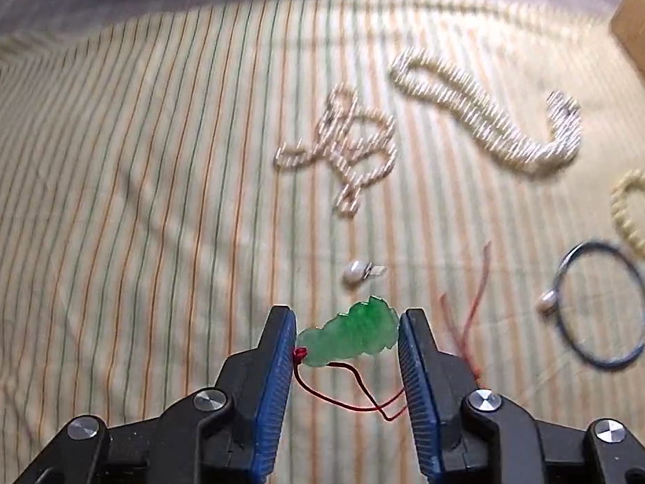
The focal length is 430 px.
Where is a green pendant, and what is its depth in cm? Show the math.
Location: (367, 326)
Endpoints: (339, 314), (358, 355)
Size in the image = √((358 - 339)² + (355 - 314)²) = 45 px
True size ≈ 1.3 cm
Distance = focal length × true size / size in the image = 430 × 1.3 / 45 = 12.4 cm
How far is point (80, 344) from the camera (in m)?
0.164
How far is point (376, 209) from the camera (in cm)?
21.2
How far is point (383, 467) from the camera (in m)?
0.155
